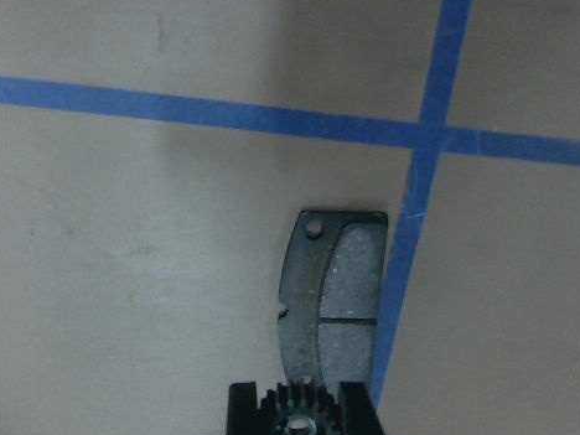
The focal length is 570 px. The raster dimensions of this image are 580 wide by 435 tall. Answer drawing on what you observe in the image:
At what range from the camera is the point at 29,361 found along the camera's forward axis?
245mm

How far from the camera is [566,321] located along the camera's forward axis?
10.07 inches

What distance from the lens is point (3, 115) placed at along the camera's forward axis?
0.203 metres

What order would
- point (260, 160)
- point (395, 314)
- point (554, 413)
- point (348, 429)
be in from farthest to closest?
1. point (554, 413)
2. point (395, 314)
3. point (260, 160)
4. point (348, 429)

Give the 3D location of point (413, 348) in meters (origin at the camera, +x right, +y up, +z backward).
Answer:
(0.054, -0.057, -0.256)

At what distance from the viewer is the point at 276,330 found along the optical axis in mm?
247

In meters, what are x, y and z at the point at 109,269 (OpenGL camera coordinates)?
(-0.074, -0.021, -0.231)

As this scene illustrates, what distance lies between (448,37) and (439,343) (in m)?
0.129

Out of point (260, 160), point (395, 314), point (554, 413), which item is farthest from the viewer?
point (554, 413)

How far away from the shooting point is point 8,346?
242 mm

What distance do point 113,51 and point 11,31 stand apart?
3.5cm

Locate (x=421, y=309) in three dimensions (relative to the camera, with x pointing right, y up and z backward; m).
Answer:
(0.056, -0.039, -0.248)

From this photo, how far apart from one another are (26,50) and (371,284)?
15.4 cm

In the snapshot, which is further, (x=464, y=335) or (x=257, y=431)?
(x=464, y=335)

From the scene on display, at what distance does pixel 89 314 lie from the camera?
0.238 m

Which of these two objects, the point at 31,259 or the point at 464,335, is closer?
the point at 31,259

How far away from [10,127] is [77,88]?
30mm

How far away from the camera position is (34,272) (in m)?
0.229

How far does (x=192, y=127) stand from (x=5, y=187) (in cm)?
7.6

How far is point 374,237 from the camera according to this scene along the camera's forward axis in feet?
0.729

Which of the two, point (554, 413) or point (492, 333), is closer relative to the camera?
point (492, 333)

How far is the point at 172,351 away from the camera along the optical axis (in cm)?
24.8
